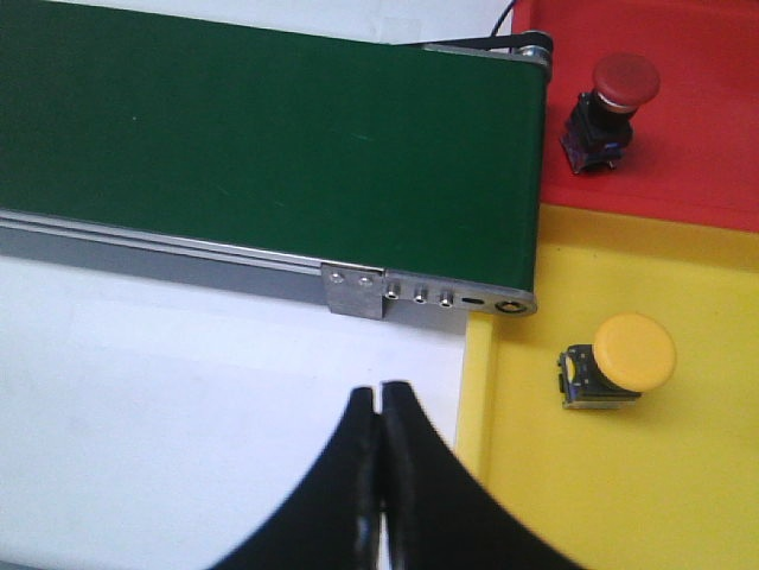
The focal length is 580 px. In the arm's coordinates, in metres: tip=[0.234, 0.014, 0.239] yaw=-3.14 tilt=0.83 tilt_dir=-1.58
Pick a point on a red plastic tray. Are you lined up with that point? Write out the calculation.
Red plastic tray: at (689, 169)
Spot straight below the gripper: (386, 521)
Gap right in the picture: about 0.213 m
Gap up in the picture: about 0.222 m
Picture right, in the arm's axes = (cos(yaw), sin(yaw)) = (cos(-3.14), sin(-3.14)) = (-1.000, -0.002)
Picture up, in the arm's axes = (-sin(yaw), cos(yaw)) = (0.002, -1.000)
Move = gap right * picture right + gap up * picture up = 0.213 * (-1.000, -0.002) + 0.222 * (0.002, -1.000) = (-0.213, -0.222) m
Goal = tip + move = (0.234, 0.014) + (-0.213, -0.222) = (0.021, -0.208) m
Distance to move = sqrt((-0.213)^2 + (-0.222)^2) = 0.308 m
Lined up (within 0.02 m)? 0.308 >= 0.02, so no
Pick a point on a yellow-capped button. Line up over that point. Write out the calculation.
Yellow-capped button: at (633, 349)
Spot straight below the gripper: (386, 521)
Gap right in the picture: about 0.116 m
Gap up in the picture: about 0.067 m
Picture right, in the arm's axes = (cos(yaw), sin(yaw)) = (cos(-3.14), sin(-3.14)) = (-1.000, -0.002)
Picture up, in the arm's axes = (-sin(yaw), cos(yaw)) = (0.002, -1.000)
Move = gap right * picture right + gap up * picture up = 0.116 * (-1.000, -0.002) + 0.067 * (0.002, -1.000) = (-0.116, -0.067) m
Goal = tip + move = (0.234, 0.014) + (-0.116, -0.067) = (0.118, -0.053) m
Distance to move = sqrt((-0.116)^2 + (-0.067)^2) = 0.134 m
Lined up already (within 0.02 m)? 0.134 >= 0.02, so no
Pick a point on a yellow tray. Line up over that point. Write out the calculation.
Yellow tray: at (646, 486)
Spot straight below the gripper: (386, 521)
Gap right in the picture: about 0.143 m
Gap up in the picture: about 0.017 m
Picture right, in the arm's axes = (cos(yaw), sin(yaw)) = (cos(-3.14), sin(-3.14)) = (-1.000, -0.002)
Picture up, in the arm's axes = (-sin(yaw), cos(yaw)) = (0.002, -1.000)
Move = gap right * picture right + gap up * picture up = 0.143 * (-1.000, -0.002) + 0.017 * (0.002, -1.000) = (-0.143, -0.017) m
Goal = tip + move = (0.234, 0.014) + (-0.143, -0.017) = (0.091, -0.003) m
Distance to move = sqrt((-0.143)^2 + (-0.017)^2) = 0.144 m
Lined up already (within 0.02 m)? 0.144 >= 0.02, so no
